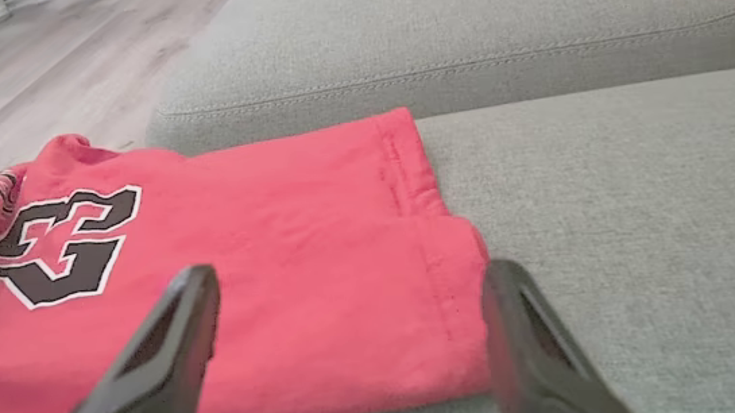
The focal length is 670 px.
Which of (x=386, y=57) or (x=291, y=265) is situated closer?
(x=291, y=265)

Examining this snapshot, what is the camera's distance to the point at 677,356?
17.8 cm

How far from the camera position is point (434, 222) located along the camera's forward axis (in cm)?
22.8

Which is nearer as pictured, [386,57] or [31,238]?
[31,238]

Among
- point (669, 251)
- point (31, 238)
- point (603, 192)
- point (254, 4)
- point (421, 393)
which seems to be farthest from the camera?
point (254, 4)

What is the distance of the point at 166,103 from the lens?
23.68 inches

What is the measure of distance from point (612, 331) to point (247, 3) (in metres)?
0.663

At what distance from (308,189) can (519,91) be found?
0.296 meters

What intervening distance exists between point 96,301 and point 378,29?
0.398 metres

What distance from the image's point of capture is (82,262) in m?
0.275

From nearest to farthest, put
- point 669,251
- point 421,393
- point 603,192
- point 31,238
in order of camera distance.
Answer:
point 421,393 < point 669,251 < point 603,192 < point 31,238

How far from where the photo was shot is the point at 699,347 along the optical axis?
7.09 inches

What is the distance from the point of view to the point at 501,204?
0.260 m

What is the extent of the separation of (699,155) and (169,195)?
227 mm

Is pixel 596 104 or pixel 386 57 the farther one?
pixel 386 57

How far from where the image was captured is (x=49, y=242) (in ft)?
0.983

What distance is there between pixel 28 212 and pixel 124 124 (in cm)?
129.3

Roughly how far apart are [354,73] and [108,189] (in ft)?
0.869

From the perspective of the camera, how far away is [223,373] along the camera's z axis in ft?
0.648

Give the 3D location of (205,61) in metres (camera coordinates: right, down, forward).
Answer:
(-0.152, -0.136, 0.621)

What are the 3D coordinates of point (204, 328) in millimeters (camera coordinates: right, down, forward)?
(-24, 18, 97)

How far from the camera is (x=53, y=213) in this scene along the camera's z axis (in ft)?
1.064

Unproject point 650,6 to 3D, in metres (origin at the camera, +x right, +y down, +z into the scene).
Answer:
(0.218, -0.155, 0.525)
